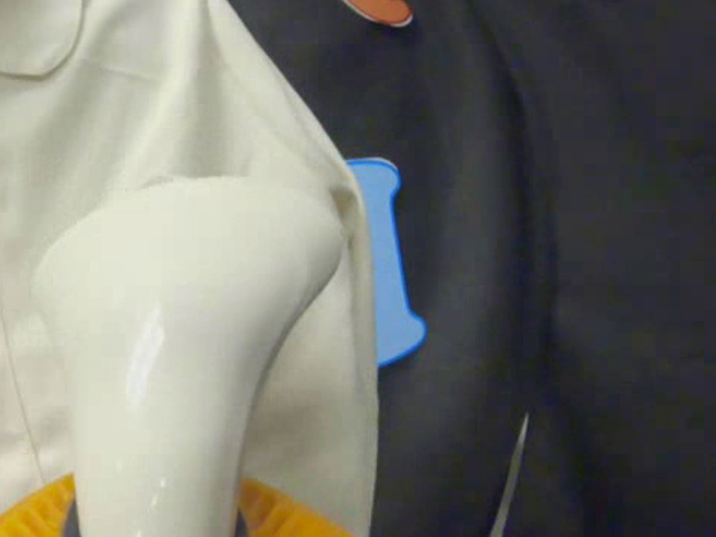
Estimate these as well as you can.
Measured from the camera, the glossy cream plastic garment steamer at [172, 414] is 98 mm away.
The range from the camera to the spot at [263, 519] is 108 mm.
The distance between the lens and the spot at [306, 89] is 640 mm.
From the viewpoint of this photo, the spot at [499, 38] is 908 mm away.
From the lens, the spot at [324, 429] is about 215 mm away.
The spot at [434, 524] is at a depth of 715 mm.
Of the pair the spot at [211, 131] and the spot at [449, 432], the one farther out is the spot at [449, 432].
